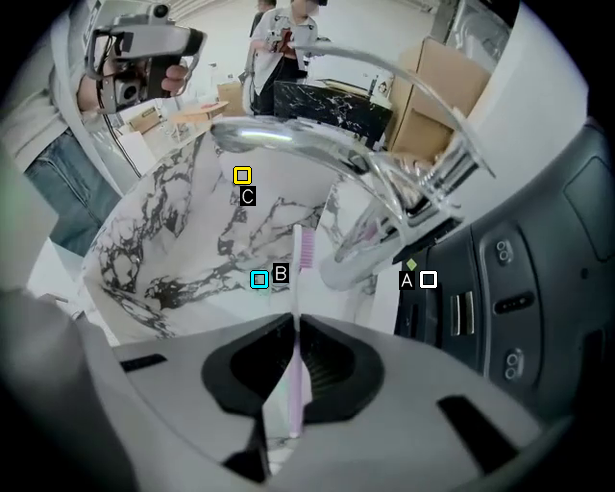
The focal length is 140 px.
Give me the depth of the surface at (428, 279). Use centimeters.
37.0 cm.
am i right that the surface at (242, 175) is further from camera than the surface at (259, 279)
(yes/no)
Yes.
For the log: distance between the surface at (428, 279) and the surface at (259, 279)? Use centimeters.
50.1 cm.
